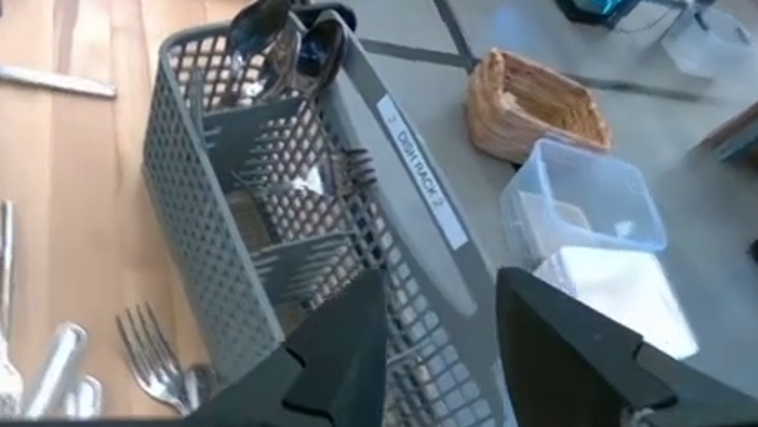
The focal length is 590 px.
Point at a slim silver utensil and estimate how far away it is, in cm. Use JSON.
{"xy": [155, 366], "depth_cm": 40.1}
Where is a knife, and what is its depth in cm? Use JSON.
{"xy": [20, 75], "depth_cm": 48.4}
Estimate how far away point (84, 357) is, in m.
0.39
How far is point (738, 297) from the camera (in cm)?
223.5
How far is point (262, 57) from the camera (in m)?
0.41
